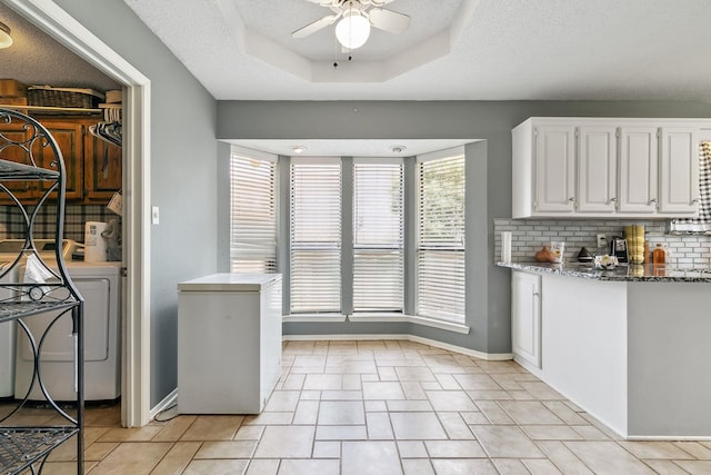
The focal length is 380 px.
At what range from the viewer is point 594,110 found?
3699mm

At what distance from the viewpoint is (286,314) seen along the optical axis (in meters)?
4.25

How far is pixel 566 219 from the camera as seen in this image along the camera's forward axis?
3688mm

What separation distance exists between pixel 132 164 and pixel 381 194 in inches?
103

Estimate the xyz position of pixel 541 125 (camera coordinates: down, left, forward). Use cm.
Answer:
(-100, -165, 336)

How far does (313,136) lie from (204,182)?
1.12m

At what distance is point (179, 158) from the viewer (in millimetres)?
2865

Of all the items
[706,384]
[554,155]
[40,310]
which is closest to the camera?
[40,310]

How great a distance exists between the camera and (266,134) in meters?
3.73

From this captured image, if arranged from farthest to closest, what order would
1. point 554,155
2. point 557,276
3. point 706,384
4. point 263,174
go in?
point 263,174 > point 554,155 > point 557,276 > point 706,384

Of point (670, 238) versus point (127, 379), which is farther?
point (670, 238)

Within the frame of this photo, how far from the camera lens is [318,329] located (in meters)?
4.27

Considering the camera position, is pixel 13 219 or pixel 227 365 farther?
pixel 13 219

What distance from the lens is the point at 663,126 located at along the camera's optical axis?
339cm

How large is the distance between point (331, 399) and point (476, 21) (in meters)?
2.70

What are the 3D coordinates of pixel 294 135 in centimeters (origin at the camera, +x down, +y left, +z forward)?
(-101, 60, 373)

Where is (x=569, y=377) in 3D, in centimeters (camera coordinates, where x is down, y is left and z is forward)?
(100, -153, 271)

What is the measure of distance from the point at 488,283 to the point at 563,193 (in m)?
1.06

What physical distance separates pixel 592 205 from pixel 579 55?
131cm

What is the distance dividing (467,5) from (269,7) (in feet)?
4.26

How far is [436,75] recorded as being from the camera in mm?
3160

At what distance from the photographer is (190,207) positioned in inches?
121

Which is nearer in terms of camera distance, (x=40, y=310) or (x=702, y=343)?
(x=40, y=310)
